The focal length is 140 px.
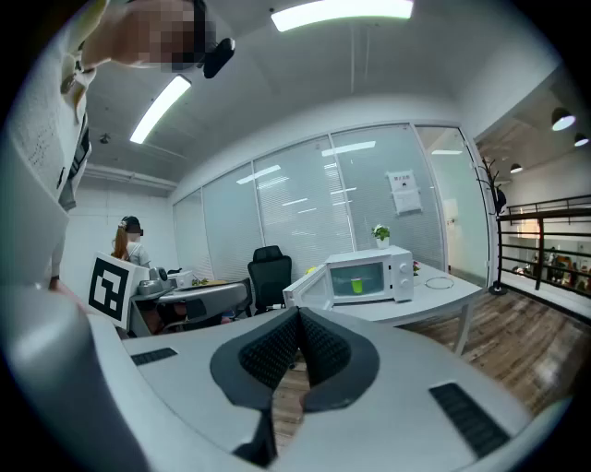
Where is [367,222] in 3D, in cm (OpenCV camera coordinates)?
(77.8, -13.2, 145.7)

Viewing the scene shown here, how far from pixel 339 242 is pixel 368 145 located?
1.244 metres

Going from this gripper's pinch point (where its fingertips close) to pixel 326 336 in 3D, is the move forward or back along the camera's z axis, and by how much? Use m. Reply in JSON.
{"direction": "back", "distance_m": 0.031}

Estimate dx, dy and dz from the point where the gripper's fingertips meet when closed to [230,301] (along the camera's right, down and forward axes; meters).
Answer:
(-0.067, 0.022, 0.032)

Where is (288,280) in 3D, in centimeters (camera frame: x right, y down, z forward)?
(-10.1, 55.4, 162.1)

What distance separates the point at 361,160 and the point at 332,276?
55.64 inches

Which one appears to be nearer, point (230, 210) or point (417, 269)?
point (417, 269)

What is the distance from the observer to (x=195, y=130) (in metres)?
1.984

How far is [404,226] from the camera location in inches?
52.55

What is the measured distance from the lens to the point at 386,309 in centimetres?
57.0

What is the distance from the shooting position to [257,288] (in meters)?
1.603

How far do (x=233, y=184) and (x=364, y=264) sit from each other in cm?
204.7

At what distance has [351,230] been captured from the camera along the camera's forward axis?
4.949ft

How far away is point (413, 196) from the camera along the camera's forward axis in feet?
4.208

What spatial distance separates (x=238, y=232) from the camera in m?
1.938

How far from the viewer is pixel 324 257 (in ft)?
5.268

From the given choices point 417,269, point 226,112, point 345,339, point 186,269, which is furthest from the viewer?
point 186,269

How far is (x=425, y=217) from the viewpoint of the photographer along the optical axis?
1253 millimetres

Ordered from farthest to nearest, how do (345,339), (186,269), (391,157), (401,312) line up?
1. (186,269)
2. (391,157)
3. (401,312)
4. (345,339)

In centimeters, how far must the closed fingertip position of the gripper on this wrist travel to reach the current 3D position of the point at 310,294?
48.8

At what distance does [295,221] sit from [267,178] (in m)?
0.723

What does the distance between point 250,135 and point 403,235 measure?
250.9 centimetres

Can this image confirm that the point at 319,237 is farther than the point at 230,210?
No

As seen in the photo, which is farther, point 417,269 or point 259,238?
point 259,238

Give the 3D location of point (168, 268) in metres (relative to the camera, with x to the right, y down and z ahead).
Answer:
(-2.691, 0.719, 2.272)

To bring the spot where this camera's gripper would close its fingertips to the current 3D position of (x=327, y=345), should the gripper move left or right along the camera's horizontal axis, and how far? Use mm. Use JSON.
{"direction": "right", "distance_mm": 26}

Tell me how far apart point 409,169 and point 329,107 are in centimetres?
134.1
